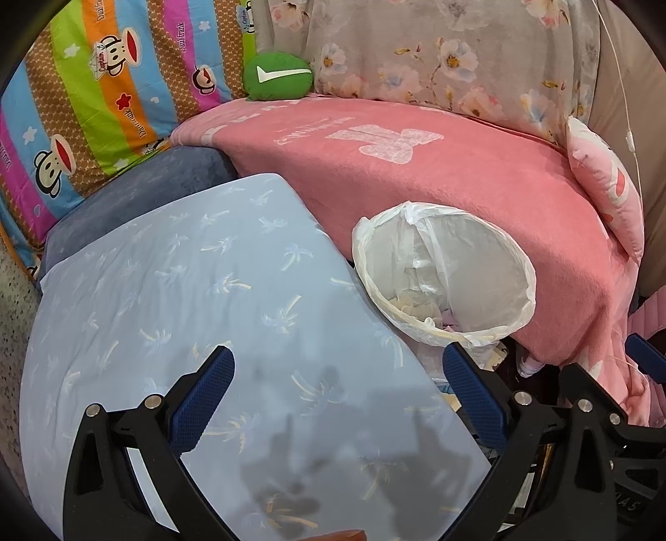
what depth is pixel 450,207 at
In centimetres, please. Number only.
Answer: 36.9
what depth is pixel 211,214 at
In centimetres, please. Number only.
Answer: 40.3
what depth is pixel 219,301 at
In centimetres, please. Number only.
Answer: 27.4
